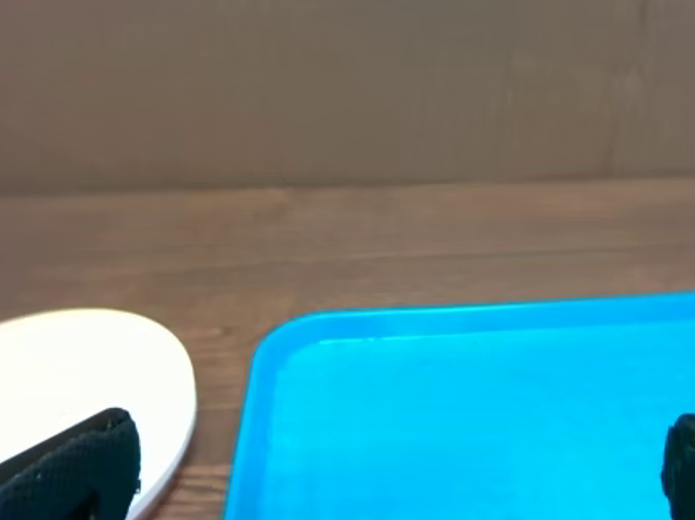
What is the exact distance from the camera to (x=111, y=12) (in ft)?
1.74

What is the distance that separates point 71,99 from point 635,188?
2.013 feet

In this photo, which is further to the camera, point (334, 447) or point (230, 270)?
point (230, 270)

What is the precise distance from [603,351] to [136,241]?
41.0 centimetres

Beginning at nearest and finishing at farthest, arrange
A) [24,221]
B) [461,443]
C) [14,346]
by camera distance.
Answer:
[461,443] → [14,346] → [24,221]

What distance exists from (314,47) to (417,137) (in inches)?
5.68

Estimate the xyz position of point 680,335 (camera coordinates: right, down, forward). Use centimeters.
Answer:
(23.8, 5.4, 36.6)

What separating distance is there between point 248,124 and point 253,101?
2.6 centimetres

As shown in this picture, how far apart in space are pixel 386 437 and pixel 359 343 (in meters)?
0.08

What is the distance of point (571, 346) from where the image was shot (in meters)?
0.36

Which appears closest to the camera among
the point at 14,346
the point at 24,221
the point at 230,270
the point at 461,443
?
the point at 461,443

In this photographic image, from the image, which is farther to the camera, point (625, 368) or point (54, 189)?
point (54, 189)

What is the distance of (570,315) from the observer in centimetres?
38.1

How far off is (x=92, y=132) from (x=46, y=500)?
586mm

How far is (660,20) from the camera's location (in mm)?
534

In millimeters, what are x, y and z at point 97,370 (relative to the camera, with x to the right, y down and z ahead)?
(-150, 67, 348)

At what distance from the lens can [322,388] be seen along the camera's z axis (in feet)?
1.12

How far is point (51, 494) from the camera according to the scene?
0.254 ft

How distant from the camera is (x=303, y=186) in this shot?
61.8 cm

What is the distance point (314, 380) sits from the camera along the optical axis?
34.8 cm

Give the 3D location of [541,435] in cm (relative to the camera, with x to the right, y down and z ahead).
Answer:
(11.0, 9.9, 29.9)

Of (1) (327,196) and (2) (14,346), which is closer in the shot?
(2) (14,346)

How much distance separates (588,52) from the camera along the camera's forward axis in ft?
1.80
